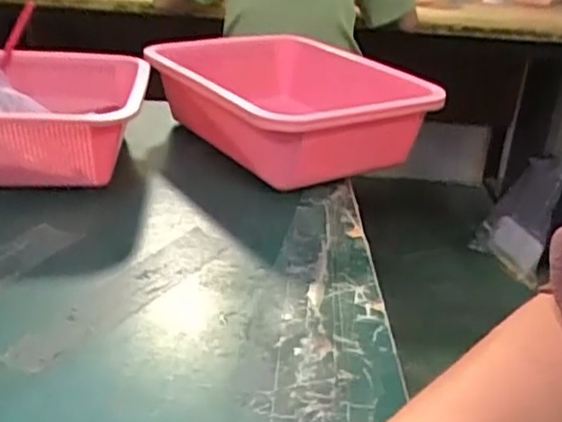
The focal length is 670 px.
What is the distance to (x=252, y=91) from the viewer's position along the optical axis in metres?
0.874

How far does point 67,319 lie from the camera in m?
0.451

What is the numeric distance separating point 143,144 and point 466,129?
1927 millimetres

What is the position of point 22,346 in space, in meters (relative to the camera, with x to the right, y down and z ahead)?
(-0.160, 0.084, 0.420)

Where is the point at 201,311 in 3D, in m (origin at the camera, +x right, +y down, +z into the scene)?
(-0.055, 0.069, 0.465)

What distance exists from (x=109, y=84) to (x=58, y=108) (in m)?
0.101

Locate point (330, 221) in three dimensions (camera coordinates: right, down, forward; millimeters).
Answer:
(44, 9, 601)

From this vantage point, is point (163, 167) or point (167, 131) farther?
point (167, 131)

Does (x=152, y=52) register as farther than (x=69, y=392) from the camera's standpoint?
Yes

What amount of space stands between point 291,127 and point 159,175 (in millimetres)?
153

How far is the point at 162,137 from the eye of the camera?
2.463 feet

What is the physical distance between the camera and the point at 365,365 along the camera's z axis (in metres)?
0.421

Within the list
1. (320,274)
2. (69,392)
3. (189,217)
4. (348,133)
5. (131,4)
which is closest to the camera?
(69,392)

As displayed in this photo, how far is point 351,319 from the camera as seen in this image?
18.36 inches

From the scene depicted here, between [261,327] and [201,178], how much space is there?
0.771 ft

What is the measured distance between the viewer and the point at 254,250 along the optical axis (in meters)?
0.556

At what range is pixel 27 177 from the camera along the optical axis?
1.976 ft

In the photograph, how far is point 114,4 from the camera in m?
1.364

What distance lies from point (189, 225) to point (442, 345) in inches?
50.68

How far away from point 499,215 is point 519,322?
1930 millimetres

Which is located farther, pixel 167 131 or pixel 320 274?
pixel 167 131

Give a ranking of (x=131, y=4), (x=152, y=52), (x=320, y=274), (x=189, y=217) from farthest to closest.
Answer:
(x=131, y=4)
(x=152, y=52)
(x=189, y=217)
(x=320, y=274)

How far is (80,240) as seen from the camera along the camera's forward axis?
0.547 meters
